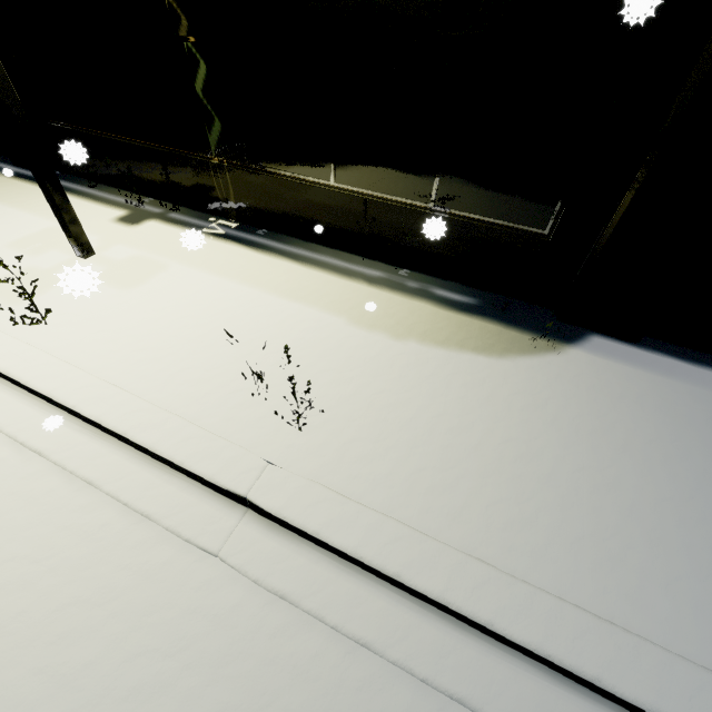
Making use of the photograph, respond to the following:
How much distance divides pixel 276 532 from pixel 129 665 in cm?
114

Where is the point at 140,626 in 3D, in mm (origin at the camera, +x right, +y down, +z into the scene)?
(-1459, 1835, 2412)

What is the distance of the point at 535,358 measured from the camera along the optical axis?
415cm

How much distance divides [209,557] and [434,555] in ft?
5.57

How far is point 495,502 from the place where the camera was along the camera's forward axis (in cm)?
290

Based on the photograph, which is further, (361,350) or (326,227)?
(326,227)

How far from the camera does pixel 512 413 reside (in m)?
3.57

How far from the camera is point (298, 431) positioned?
3.29 meters

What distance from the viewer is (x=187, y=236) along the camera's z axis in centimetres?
283

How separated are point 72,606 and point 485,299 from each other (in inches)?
204

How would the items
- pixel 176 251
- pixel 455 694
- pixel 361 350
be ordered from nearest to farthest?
1. pixel 455 694
2. pixel 361 350
3. pixel 176 251

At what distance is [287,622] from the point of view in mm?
2477

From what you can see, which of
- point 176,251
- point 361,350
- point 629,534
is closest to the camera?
point 629,534

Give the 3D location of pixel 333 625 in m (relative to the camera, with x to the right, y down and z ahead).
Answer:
(-0.16, 1.84, 2.43)

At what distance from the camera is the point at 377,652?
2344mm

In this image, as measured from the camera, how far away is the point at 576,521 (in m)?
2.83

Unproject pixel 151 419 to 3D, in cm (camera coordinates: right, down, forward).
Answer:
(-185, 58, 322)

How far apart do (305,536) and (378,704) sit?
109cm

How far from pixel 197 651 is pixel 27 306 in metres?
4.36

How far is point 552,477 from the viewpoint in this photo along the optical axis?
3096mm

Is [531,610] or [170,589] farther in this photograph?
[170,589]

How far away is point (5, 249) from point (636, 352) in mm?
8735

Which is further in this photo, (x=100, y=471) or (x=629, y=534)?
(x=100, y=471)
